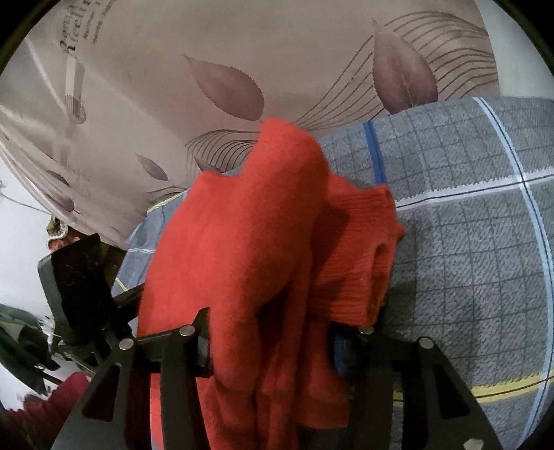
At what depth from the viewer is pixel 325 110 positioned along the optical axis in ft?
0.561

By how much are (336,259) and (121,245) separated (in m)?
1.005

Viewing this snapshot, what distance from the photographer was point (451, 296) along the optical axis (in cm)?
7.3

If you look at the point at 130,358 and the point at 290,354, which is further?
the point at 290,354

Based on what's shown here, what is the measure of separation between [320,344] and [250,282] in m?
0.045

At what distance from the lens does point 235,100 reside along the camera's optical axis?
6.80 inches

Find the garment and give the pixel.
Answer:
[249,242]

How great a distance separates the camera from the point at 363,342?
0.070 m

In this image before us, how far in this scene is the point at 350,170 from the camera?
0.151 metres

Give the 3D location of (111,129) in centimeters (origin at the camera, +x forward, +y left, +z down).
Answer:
(25.6, 28.6, -18.0)

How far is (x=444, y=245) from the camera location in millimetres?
86

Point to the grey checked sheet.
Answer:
(467,242)

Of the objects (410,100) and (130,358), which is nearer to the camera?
(130,358)

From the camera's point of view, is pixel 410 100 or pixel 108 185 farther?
pixel 108 185

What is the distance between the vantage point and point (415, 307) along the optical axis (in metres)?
0.083

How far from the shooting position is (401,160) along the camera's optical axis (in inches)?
4.82

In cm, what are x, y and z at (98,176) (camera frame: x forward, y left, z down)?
(38.8, 45.1, -14.5)

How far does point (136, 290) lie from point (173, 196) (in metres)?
0.258

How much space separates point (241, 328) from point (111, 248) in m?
1.292
